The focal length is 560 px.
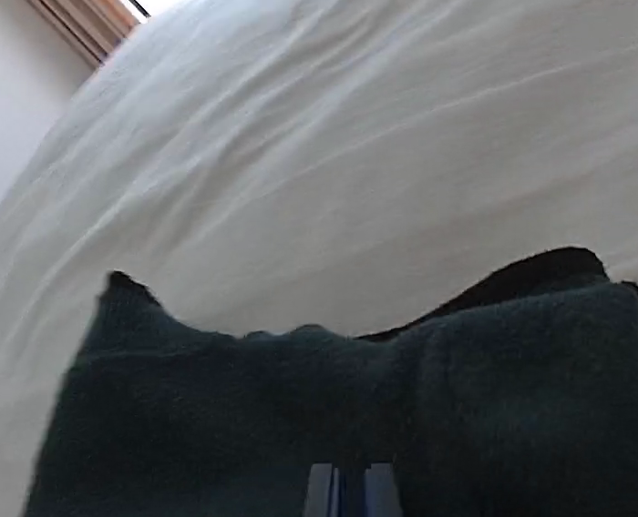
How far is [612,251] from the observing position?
0.527ft

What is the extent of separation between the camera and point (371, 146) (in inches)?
10.93

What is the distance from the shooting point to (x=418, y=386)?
5.57 inches

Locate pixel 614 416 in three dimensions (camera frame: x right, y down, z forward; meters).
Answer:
(0.063, 0.032, 0.105)

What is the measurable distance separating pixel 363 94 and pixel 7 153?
176.0cm

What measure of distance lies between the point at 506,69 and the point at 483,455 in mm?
208

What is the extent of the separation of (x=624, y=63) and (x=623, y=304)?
6.14 inches

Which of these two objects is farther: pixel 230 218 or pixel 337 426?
pixel 230 218

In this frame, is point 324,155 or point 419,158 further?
point 324,155

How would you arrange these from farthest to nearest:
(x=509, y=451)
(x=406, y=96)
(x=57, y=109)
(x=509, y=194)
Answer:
(x=57, y=109) > (x=406, y=96) > (x=509, y=194) > (x=509, y=451)

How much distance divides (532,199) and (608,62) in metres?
0.09

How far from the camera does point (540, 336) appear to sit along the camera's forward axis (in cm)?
12.6

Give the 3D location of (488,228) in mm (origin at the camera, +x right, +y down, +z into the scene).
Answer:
(61, -12, 198)

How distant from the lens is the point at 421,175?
24.1cm

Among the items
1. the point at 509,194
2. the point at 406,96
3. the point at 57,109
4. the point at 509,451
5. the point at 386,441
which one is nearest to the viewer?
the point at 509,451

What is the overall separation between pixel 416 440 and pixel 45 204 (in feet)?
1.96

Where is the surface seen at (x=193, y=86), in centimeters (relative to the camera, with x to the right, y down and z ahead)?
(-12.9, -17.9, 55.1)

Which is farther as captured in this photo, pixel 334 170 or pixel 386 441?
pixel 334 170

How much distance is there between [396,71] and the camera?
12.64 inches

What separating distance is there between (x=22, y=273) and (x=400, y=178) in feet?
1.33

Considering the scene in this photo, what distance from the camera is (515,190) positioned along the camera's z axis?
20.4cm

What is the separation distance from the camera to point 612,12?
0.25m

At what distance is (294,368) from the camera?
0.18m
